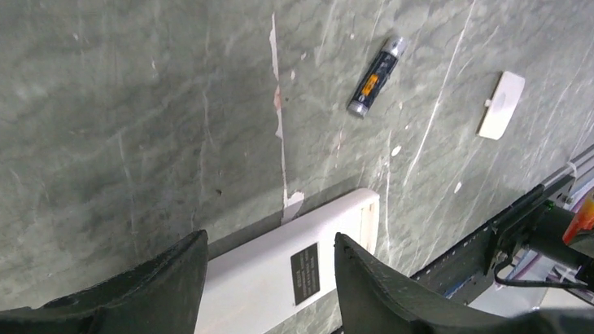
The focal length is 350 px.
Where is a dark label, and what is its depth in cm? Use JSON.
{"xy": [306, 258], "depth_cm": 17.9}
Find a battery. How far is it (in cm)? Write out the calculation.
Pixel: (394, 46)
Edges: (353, 113), (401, 36)
Apparent span = sqrt((401 - 353)^2 + (113 - 36)^2) = 91 px
Physical span ≈ 4.3 cm
Distance = focal length * physical span / apparent span = 350 * 4.3 / 91 = 16.5 cm
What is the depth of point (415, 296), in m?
0.081
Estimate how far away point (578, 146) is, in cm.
45.4
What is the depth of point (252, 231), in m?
0.175
